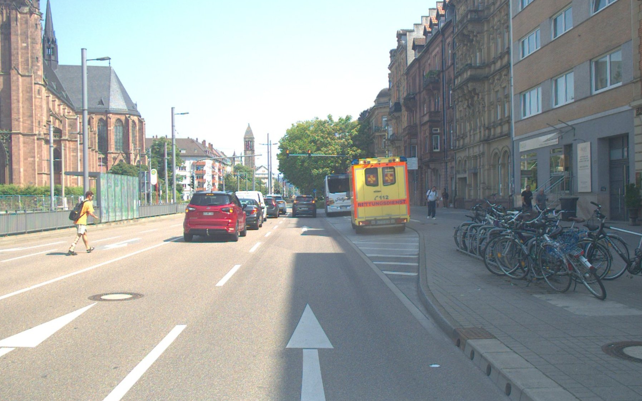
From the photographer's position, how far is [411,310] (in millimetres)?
7938

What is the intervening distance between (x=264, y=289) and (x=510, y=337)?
458cm

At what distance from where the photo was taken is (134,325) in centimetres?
684

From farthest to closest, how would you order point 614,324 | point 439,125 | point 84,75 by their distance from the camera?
point 439,125 > point 84,75 > point 614,324

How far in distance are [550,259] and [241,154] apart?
174ft

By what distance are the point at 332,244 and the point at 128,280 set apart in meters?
8.40

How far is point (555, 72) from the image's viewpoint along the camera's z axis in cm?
3028

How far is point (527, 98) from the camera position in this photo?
34288 mm

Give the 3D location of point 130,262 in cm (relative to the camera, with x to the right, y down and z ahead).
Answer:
(-437, 135, 1327)

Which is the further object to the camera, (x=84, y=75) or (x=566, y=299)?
(x=84, y=75)

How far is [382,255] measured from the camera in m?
14.7

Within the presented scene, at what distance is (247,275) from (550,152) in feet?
80.8

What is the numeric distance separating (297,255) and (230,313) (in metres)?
7.40

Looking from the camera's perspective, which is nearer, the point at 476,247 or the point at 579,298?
the point at 579,298

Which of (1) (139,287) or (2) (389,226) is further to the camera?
(2) (389,226)

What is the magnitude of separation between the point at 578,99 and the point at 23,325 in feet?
88.8

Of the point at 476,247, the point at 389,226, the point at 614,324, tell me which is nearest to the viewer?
the point at 614,324

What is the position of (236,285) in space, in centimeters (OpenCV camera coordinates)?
(-145, 138, 990)

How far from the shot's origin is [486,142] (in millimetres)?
40961

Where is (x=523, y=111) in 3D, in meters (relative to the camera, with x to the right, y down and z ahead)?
(12.40, -5.20, 35.38)

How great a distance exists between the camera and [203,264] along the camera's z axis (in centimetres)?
1282

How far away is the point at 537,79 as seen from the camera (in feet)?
107

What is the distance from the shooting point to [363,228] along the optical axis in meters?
22.7
